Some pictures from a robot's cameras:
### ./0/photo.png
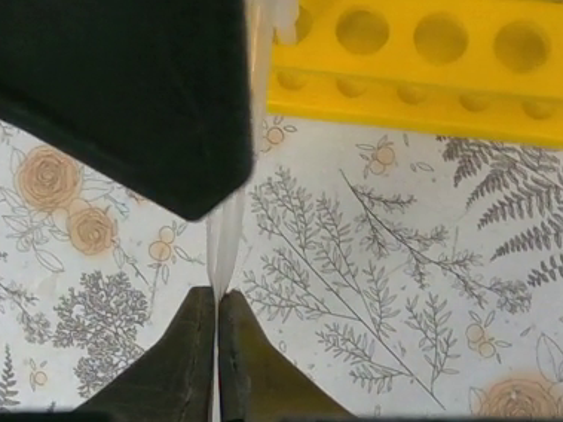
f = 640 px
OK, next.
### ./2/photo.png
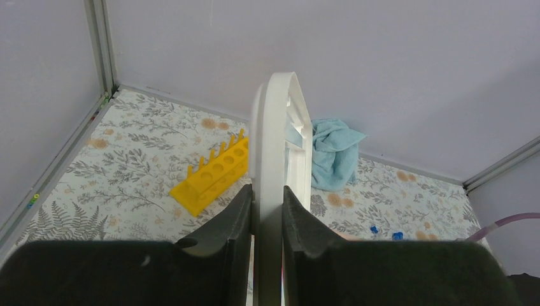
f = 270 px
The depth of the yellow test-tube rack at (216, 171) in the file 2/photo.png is 55.1 cm.
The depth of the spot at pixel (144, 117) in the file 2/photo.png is 67.9 cm.
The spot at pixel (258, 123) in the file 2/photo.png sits 11.9 cm from the camera.
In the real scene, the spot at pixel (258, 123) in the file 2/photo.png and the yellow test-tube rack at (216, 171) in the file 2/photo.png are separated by 44.7 cm, point to point.
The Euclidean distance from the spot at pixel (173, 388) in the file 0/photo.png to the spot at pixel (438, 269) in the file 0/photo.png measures 28.6 cm.
